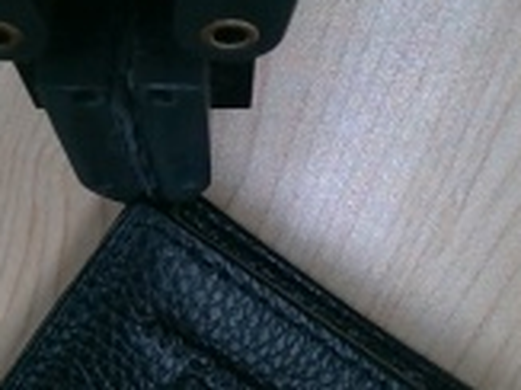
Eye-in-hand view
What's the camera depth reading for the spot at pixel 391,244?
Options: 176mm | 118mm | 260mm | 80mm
118mm
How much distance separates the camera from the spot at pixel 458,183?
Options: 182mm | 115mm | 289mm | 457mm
115mm
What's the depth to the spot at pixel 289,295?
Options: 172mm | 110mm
110mm
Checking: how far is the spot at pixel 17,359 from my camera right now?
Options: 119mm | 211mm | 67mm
119mm
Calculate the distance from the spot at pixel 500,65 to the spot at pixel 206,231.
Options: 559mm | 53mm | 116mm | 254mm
53mm
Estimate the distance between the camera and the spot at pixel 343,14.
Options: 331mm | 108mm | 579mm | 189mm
108mm
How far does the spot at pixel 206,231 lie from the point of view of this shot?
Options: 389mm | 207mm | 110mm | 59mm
110mm
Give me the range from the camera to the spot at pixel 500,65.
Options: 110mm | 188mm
110mm
